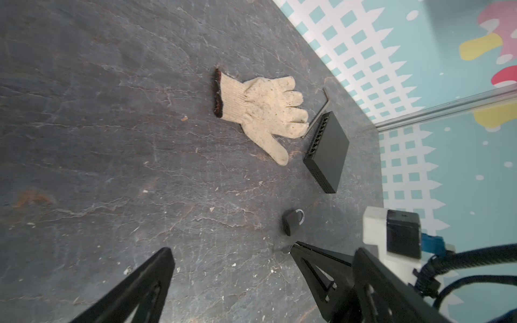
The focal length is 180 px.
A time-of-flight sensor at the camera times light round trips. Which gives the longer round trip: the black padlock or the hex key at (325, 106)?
The hex key
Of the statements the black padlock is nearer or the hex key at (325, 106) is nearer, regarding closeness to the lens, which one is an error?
The hex key is nearer
